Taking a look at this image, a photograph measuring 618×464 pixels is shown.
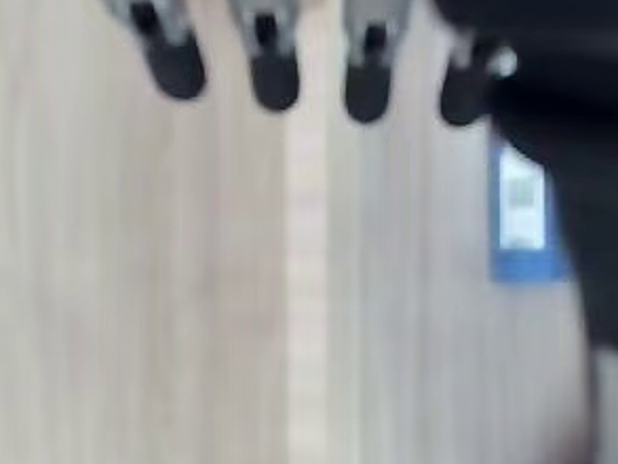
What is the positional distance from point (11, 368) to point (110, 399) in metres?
0.096

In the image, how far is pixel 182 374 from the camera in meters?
0.674

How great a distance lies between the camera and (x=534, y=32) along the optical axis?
52mm

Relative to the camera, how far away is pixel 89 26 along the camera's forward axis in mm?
600

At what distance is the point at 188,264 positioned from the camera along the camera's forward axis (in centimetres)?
67.7

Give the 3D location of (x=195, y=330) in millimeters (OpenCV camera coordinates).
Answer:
(-118, 101, 684)

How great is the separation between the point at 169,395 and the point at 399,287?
0.429 m

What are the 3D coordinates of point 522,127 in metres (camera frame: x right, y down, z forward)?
(0.020, -0.010, 0.060)

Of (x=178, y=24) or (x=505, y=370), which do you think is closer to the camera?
(x=178, y=24)

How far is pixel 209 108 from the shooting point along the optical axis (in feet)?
2.285

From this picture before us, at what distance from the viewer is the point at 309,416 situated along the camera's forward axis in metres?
0.753

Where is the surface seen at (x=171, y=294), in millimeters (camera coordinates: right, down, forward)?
(-138, 62, 662)

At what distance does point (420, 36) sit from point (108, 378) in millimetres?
452

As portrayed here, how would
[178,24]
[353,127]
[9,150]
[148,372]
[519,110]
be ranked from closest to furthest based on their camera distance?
1. [519,110]
2. [178,24]
3. [353,127]
4. [9,150]
5. [148,372]

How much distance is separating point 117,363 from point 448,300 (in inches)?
15.51

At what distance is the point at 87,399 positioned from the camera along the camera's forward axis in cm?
60.3

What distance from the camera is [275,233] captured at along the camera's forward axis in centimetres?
76.7

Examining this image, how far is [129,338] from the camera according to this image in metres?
0.632

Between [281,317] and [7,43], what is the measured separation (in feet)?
1.318

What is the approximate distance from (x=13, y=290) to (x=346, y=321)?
0.387m

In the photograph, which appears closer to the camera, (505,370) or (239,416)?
(505,370)

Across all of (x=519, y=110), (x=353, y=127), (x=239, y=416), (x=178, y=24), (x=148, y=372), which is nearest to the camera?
(x=519, y=110)

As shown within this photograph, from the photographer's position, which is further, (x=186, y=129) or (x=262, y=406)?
(x=262, y=406)
